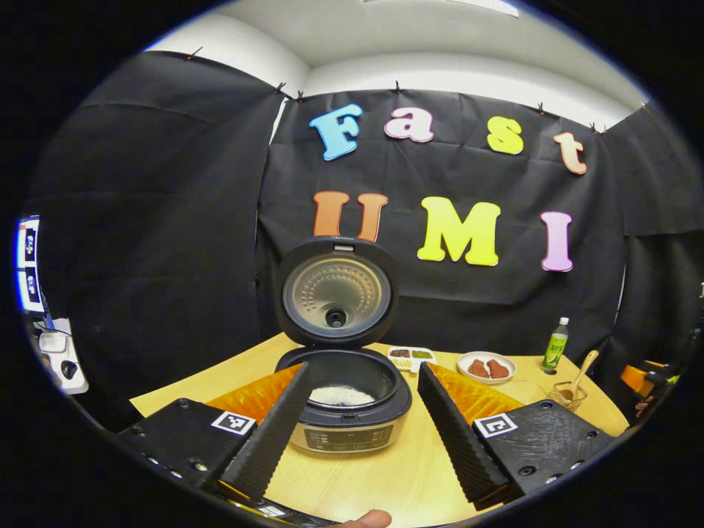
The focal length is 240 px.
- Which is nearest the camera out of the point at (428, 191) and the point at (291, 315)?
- The point at (291, 315).
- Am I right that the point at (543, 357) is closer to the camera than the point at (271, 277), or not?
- Yes.
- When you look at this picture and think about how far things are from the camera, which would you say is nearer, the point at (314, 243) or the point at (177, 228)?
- The point at (314, 243).
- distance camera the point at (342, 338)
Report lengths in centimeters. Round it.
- 42 centimetres.
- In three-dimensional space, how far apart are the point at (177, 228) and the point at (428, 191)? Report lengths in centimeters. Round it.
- 103 centimetres.
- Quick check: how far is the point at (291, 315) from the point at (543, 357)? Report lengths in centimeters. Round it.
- 94 centimetres.
